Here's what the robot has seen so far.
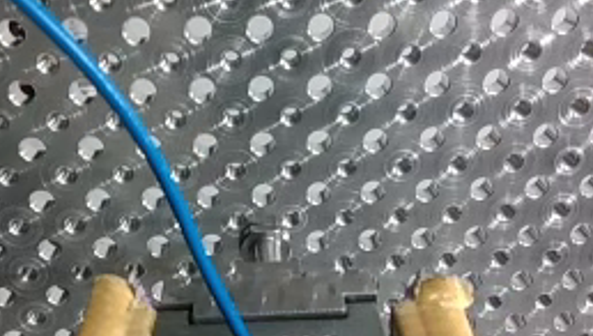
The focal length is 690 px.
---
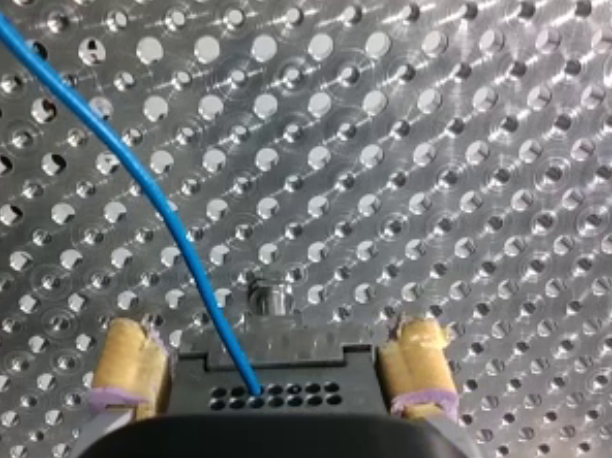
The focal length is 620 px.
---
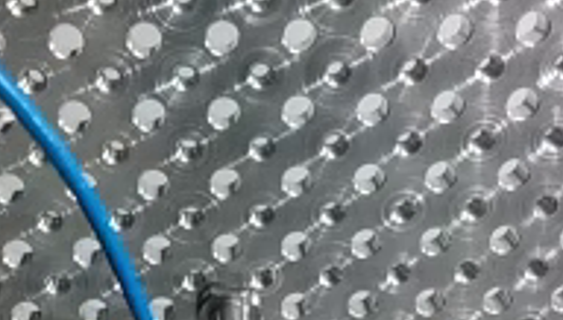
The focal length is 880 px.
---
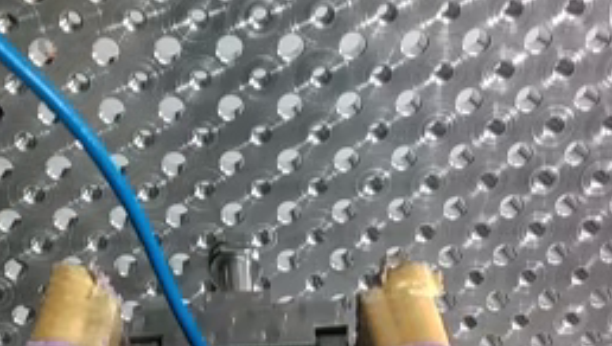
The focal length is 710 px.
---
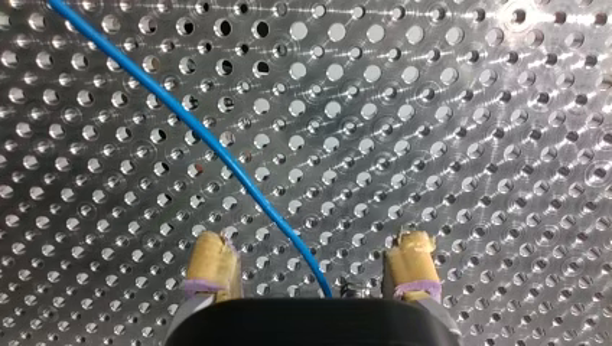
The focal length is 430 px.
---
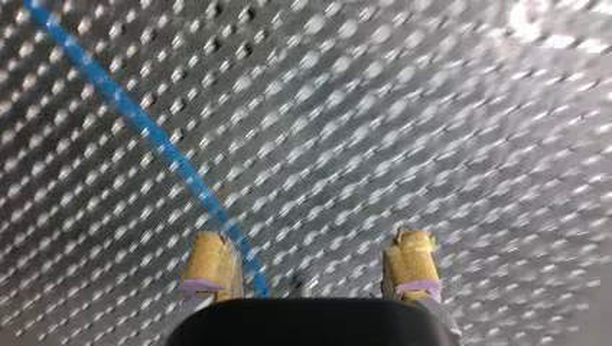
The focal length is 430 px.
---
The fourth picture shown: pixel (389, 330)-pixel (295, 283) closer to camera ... pixel (389, 330)
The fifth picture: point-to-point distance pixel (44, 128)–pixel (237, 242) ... 131 millimeters
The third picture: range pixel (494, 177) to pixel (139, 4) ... 108 millimeters
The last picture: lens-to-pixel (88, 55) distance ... 276 millimeters
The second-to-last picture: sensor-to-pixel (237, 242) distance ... 273 millimeters
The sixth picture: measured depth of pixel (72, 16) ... 268 millimeters
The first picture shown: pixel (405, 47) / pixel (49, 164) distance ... 129 millimeters
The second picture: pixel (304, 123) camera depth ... 233 millimeters
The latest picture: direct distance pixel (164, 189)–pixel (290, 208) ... 91 millimeters
